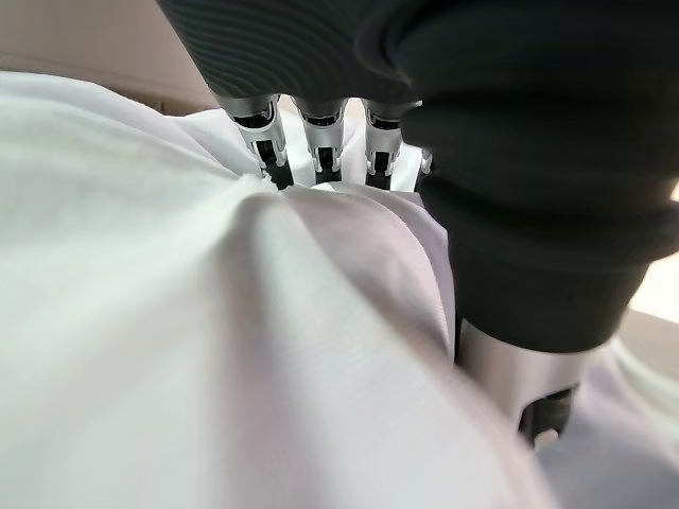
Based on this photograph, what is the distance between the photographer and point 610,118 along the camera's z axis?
0.187 ft

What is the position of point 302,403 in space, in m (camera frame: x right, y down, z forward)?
(-0.015, 0.039, 0.101)

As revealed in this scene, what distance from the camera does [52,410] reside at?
4.13 inches

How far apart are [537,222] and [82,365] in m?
0.143

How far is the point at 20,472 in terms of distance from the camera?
94 millimetres

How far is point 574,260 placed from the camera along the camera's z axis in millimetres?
51

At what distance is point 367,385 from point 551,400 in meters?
0.046

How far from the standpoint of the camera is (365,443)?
9.5 cm

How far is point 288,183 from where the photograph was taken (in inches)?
5.61

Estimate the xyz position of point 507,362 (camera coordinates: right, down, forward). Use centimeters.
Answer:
(3.2, 1.8, 6.9)

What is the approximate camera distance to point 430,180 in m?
0.066

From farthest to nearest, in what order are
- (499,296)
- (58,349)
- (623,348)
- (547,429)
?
(623,348)
(58,349)
(547,429)
(499,296)

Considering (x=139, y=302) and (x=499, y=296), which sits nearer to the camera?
(x=499, y=296)

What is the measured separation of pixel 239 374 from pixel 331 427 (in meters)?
0.035

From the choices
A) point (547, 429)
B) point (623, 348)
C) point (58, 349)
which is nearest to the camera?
point (547, 429)

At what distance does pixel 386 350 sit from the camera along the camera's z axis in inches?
3.49

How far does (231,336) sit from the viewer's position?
11.4cm

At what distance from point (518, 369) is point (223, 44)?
0.114m

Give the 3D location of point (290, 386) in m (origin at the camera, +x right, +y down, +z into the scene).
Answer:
(-0.019, 0.035, 0.103)

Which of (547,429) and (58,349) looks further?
(58,349)

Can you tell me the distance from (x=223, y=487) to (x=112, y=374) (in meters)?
0.055

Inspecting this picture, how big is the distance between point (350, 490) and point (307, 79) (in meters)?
0.109

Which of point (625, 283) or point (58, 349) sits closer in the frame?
point (625, 283)
